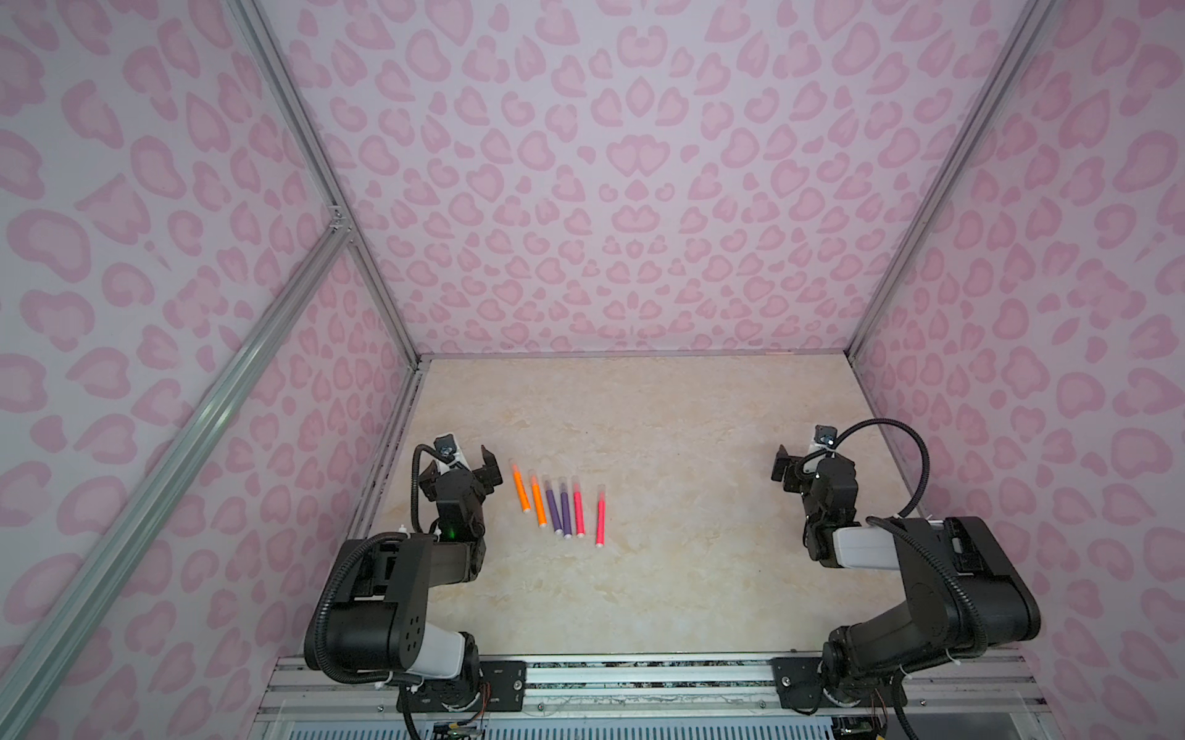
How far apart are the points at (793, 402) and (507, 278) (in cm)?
75.3
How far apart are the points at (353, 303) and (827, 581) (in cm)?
112.4
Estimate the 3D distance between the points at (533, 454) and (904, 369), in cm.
88.0
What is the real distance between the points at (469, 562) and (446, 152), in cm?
74.1
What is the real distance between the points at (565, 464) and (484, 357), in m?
0.413
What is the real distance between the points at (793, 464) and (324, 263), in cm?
93.9
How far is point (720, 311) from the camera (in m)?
1.172
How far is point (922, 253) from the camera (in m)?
1.002
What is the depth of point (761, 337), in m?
1.234
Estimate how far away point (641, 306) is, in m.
1.158
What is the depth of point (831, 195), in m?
0.946
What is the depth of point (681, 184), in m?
0.931
